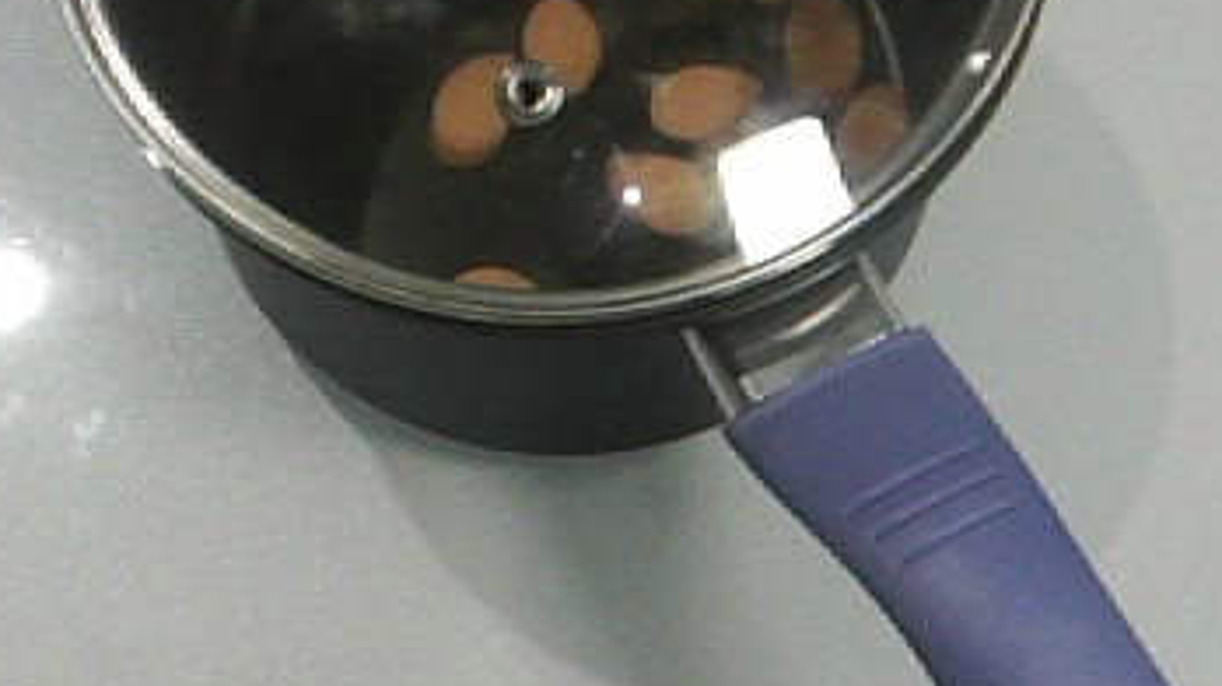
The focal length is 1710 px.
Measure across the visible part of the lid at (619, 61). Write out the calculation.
Physical size ~ 14.9 cm
Edge pixels: (99, 61), (1010, 61)
Apparent size = 1010 - 99 = 911 px
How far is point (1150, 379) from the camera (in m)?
0.368
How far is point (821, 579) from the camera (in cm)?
35.6
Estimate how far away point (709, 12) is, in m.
0.380
